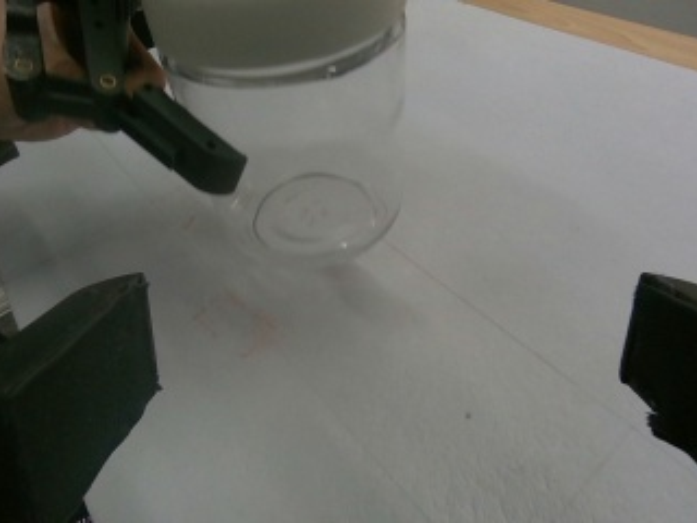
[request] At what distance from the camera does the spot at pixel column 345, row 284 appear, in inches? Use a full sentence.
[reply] The camera sees the spot at pixel column 345, row 284 at a depth of 10.8 inches.
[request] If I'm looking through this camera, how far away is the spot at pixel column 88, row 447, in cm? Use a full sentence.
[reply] The z-distance from the camera to the spot at pixel column 88, row 447 is 6.7 centimetres.
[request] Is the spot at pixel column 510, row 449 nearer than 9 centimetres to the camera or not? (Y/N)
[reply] N.
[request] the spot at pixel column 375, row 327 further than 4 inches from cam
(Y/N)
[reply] Y.
